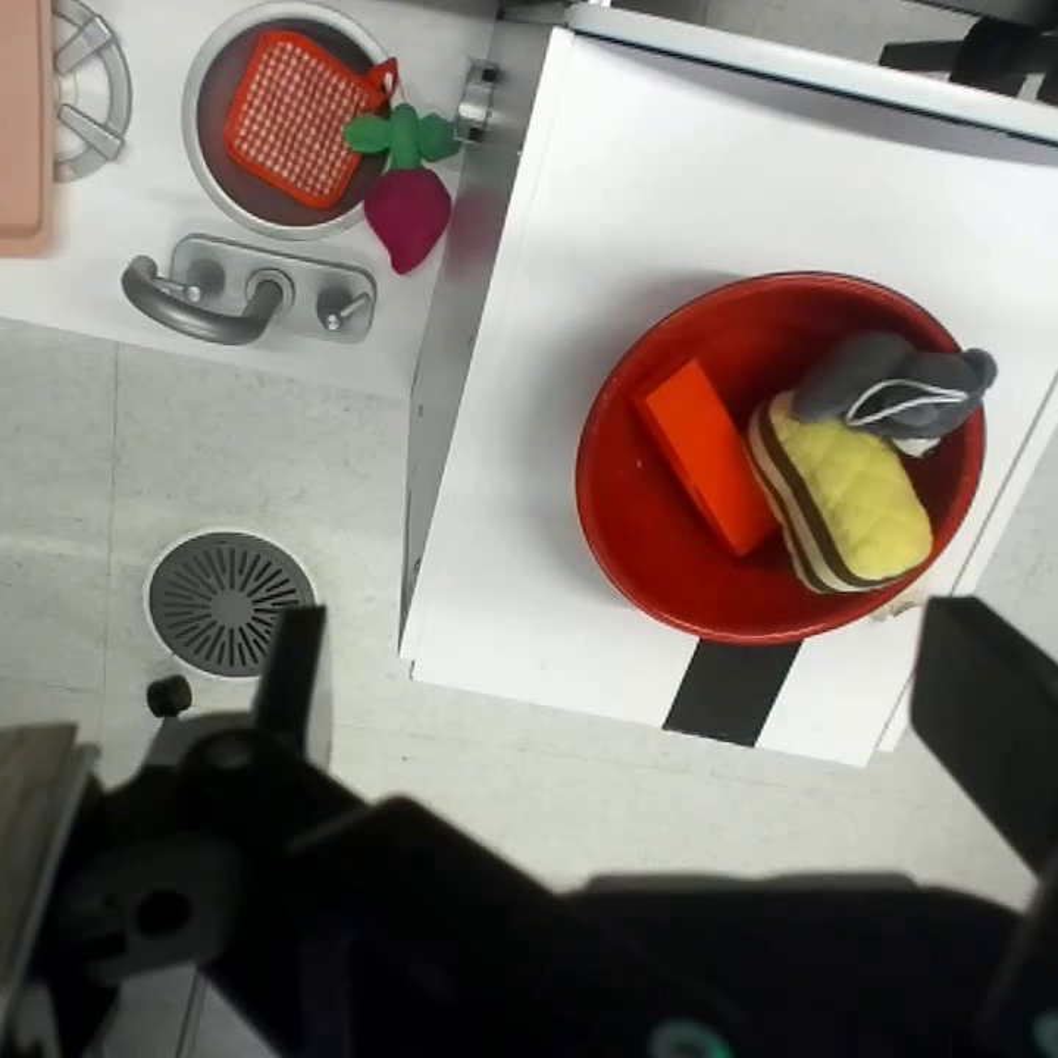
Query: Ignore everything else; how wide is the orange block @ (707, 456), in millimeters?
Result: 33 millimeters.
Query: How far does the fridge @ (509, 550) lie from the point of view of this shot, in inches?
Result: 20.0 inches.
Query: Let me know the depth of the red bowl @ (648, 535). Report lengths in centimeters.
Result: 48.8 centimeters.
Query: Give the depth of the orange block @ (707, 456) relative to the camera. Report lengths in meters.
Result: 0.463 meters.
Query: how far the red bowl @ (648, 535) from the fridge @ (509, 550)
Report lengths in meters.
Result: 0.065 meters.
